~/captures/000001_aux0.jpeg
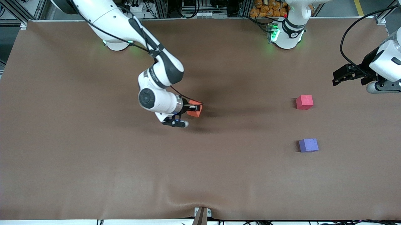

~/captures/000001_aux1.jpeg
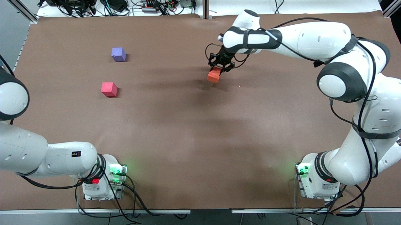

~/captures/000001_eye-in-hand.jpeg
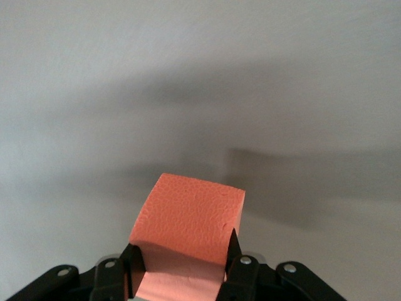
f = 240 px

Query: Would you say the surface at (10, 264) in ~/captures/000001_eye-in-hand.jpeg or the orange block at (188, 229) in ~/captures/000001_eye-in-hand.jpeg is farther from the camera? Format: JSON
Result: {"estimate": "surface at (10, 264) in ~/captures/000001_eye-in-hand.jpeg"}
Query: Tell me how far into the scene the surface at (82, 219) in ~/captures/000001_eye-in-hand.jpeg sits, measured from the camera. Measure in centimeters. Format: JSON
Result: {"estimate_cm": 34.7}
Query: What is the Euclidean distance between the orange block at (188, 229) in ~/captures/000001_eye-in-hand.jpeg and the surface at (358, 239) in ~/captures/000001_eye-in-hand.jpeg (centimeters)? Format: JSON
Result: {"estimate_cm": 17.5}
